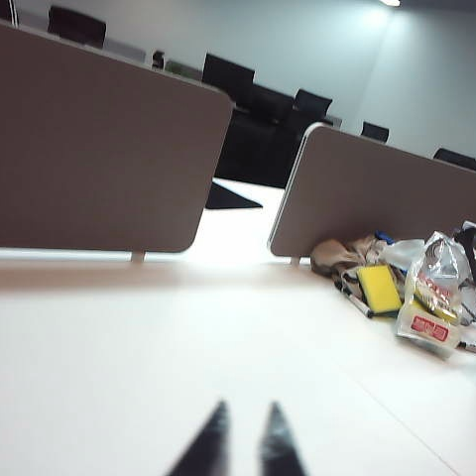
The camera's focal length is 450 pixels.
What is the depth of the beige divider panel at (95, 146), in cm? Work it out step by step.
Real size ≈ 31.7 cm
Edge pixels: (91, 248), (99, 51)
Apparent size = √((99 - 91)² + (248 - 51)²) = 197 px
Depth = focal length · real size / apparent size = 450 · 31.7 / 197 = 72.4 cm
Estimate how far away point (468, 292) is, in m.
1.16
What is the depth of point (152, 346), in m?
0.62
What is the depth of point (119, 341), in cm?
60.3
